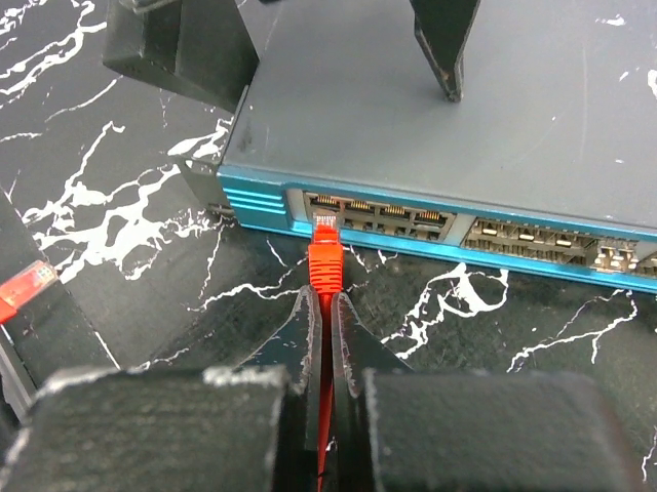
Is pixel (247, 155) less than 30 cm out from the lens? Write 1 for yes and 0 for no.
1

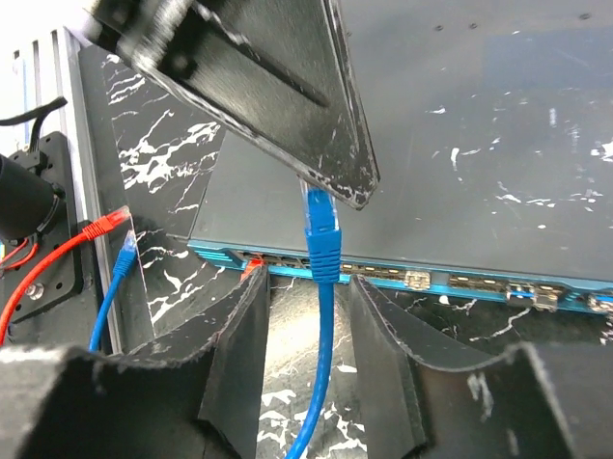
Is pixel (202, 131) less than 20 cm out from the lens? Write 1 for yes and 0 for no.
0

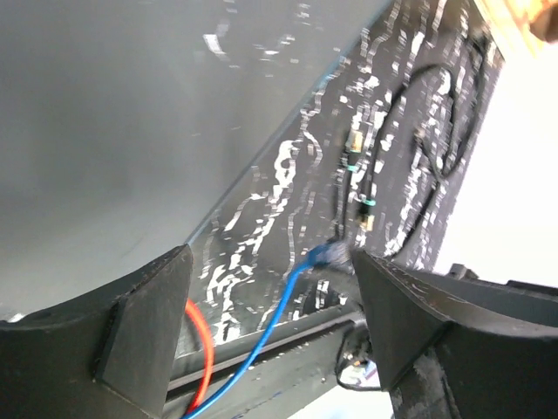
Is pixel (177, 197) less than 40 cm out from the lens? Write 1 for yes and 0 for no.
1

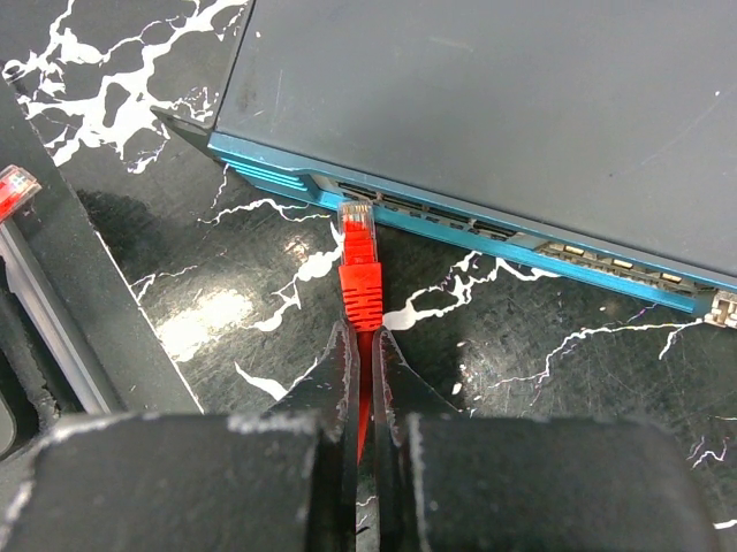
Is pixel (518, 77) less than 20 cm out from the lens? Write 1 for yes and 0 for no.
1

